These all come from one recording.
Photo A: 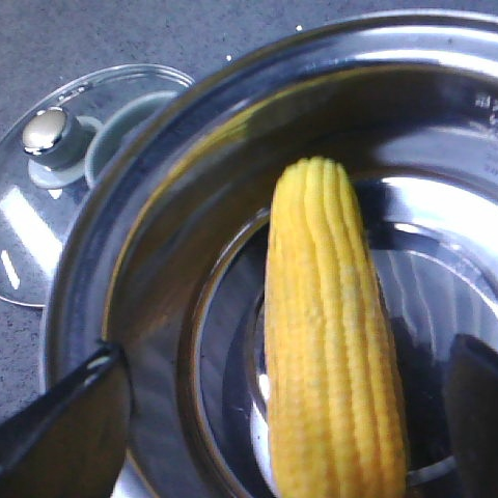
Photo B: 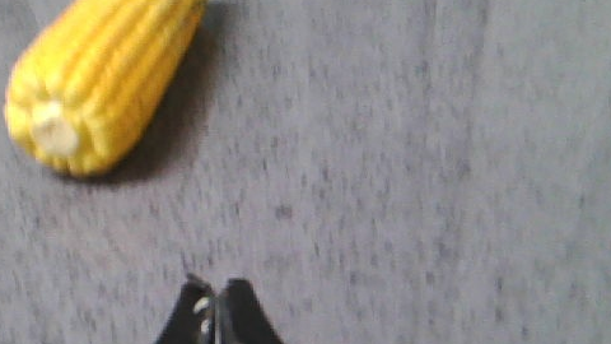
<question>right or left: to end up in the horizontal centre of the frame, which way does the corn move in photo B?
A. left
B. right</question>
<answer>B. right</answer>
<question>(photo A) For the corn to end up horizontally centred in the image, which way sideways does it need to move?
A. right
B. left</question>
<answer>B. left</answer>
